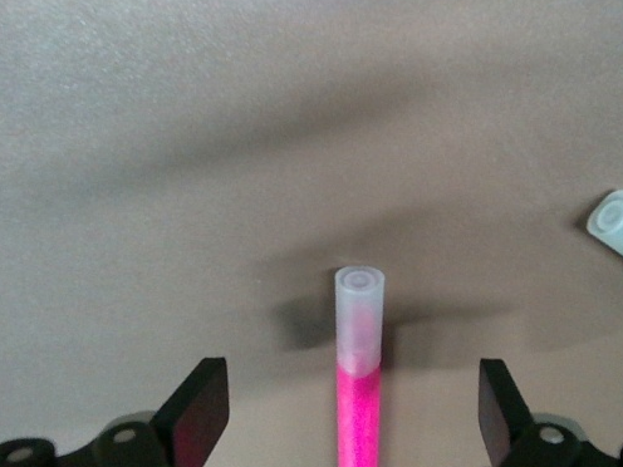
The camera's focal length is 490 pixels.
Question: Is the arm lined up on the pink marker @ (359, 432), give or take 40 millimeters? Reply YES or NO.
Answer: YES

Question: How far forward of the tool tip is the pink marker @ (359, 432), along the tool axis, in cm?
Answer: Looks like 1.3 centimeters.

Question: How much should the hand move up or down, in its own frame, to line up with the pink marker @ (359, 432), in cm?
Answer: It's 2.1 centimeters down in the gripper's frame.

